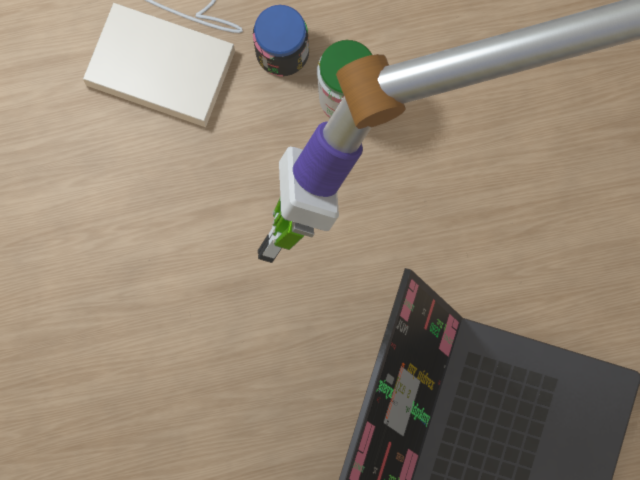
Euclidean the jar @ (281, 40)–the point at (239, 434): 0.47m.
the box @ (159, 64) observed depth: 2.55m.
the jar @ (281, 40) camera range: 2.48m.
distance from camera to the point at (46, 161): 2.55m.
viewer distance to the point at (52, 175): 2.55m.
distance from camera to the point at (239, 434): 2.48m.
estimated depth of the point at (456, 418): 2.47m.
